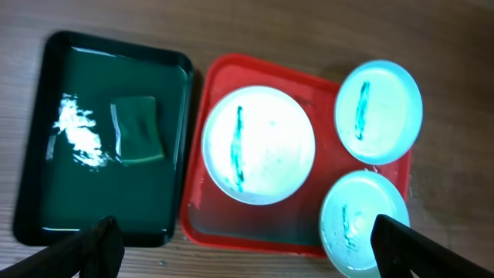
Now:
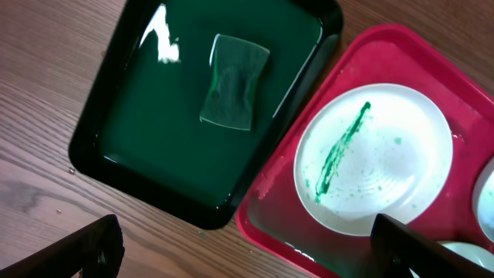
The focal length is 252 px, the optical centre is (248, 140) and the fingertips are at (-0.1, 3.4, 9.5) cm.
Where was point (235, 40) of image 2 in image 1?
[126, 98]
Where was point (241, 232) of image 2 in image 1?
[195, 243]
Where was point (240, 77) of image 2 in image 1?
[140, 121]
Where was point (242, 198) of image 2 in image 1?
[180, 212]
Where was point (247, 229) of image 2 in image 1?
[197, 238]
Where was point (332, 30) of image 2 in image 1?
[188, 70]
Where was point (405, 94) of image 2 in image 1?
[260, 91]
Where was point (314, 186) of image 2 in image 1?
[232, 179]
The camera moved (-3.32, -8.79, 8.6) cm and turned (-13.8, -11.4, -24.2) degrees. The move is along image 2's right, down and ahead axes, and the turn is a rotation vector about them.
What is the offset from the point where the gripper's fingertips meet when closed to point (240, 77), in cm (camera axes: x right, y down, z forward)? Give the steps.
Match in image 1: (140, 121)
Lens distortion: small
Without the rotation = (140, 121) rotated by (13.8, 11.4, 24.2) degrees = (219, 29)
Disparity in y = 29 - 77 = -48 px
Pixels from centre = 29 - 140 = -111 px
Depth = (focal length * move down - pixels from centre * move ahead) / disparity = (252 * (-8.79) - (-111) * 8.6) / (-48) = (-2215.08 - (-954.6)) / (-48) = -1260.48 / (-48) = 26.3 cm
Right of the camera = (x - centre x) * depth / focal length = (240 - 248) * 26.3 / 252 = -0.8 cm
Down from the camera = (y - centre y) * depth / focal length = (77 - 140) * 26.3 / 252 = -6.6 cm
Offset = (right, down, depth) - fingertips = (-0.8, -6.6, 26.3) - (-0.1, 3.4, 9.5) = (-0.7, -10.0, 16.8) cm
Between the fingers? no
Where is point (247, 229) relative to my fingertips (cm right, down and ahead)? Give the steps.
Match in image 1: (197, 238)
Lens distortion: small
Without the rotation = (197, 238) rotated by (13.8, 11.4, 24.2) degrees = (227, 156)
Disparity in y = 156 - 229 = -73 px
Pixels from centre = 156 - 140 = 16 px
Depth = (focal length * move down - pixels from centre * move ahead) / disparity = (252 * (-8.79) - 16 * 8.6) / (-73) = (-2215.08 - 137.6) / (-73) = -2352.68 / (-73) = 32.2 cm
Right of the camera = (x - centre x) * depth / focal length = (247 - 248) * 32.2 / 252 = -0.1 cm
Down from the camera = (y - centre y) * depth / focal length = (229 - 140) * 32.2 / 252 = 11.4 cm
Offset = (right, down, depth) - fingertips = (-0.1, 11.4, 32.2) - (-0.1, 3.4, 9.5) = (0.0, 8.0, 22.7) cm
Between the fingers? no
